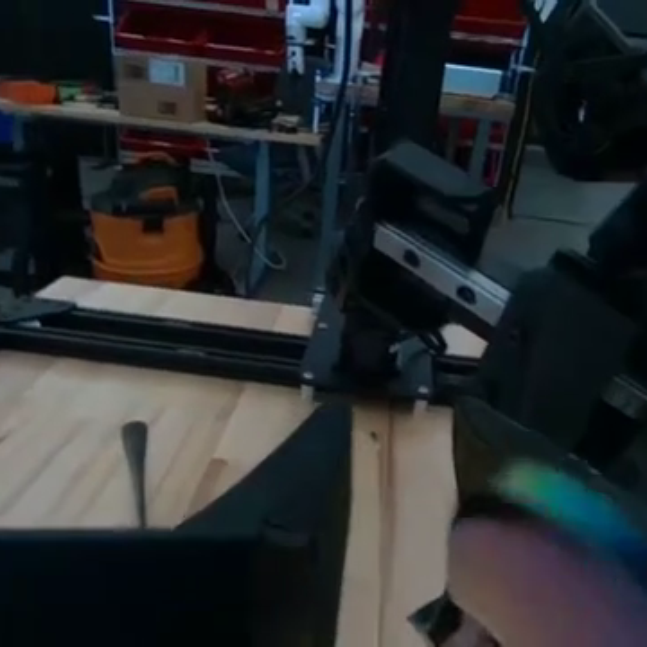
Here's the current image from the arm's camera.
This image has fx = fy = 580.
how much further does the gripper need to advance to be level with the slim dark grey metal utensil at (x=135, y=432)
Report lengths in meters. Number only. 0.321
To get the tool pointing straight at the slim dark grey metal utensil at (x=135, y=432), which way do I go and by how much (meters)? 0.196 left, 0.187 down
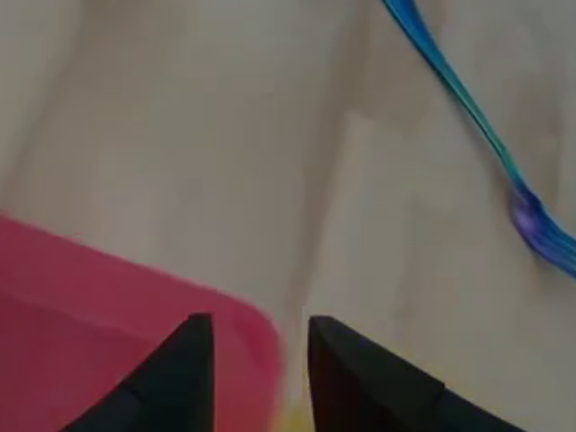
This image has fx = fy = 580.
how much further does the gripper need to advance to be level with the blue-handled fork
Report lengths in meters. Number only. 0.215
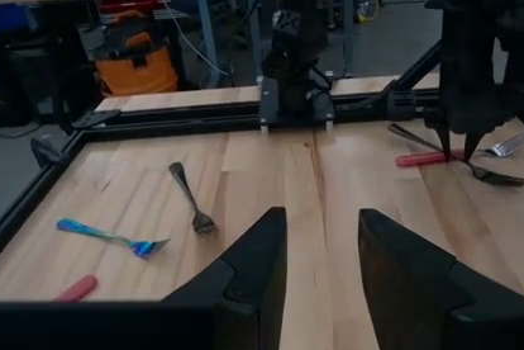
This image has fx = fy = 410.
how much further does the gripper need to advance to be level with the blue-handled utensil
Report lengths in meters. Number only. 0.307
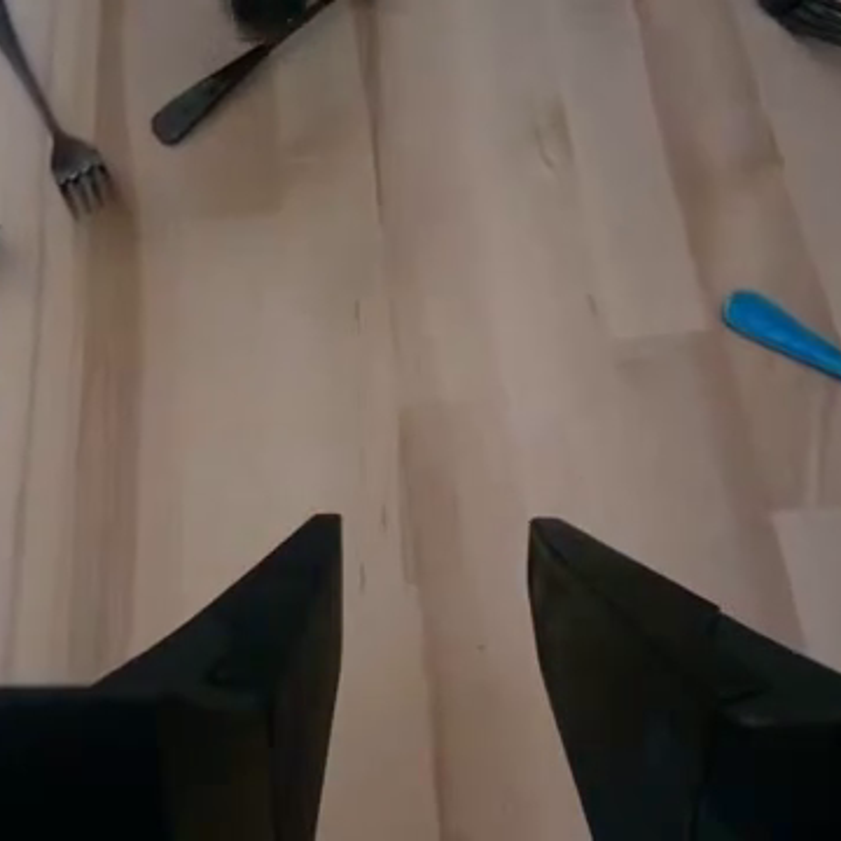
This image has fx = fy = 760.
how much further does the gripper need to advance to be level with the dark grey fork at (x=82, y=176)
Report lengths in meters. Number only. 0.287
